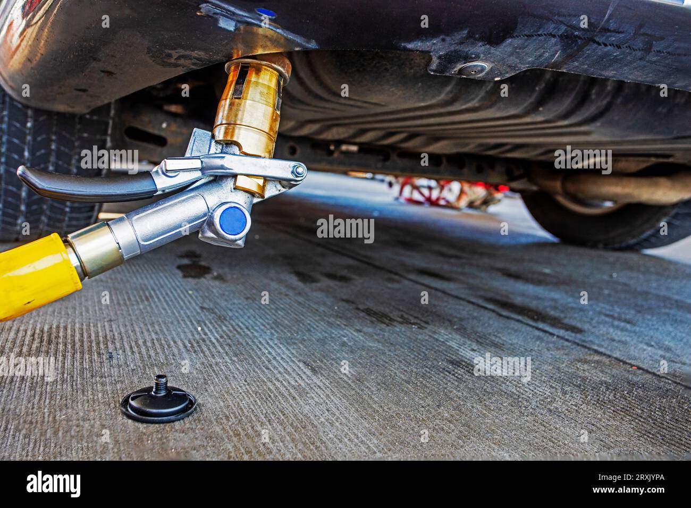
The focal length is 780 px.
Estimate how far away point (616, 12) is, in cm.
71.0
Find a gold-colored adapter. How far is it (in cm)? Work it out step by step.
Position in the image: (252, 110)
Edge pixels: (241, 188), (259, 56)
Apparent size = sqrt((259 - 241)**2 + (188 - 56)**2) = 133 px
Real size ~ 13.0 cm
Depth = focal length * real size / apparent size = 780 * 13.0 / 133 = 76.2 cm
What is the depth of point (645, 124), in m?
1.010
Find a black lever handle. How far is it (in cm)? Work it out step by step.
Position in the image: (89, 186)
Edge pixels: (22, 181), (158, 189)
Apparent size = sqrt((158 - 22)**2 + (189 - 181)**2) = 136 px
Real size ~ 12.5 cm
Depth = focal length * real size / apparent size = 780 * 12.5 / 136 = 71.7 cm
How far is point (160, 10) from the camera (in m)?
0.697
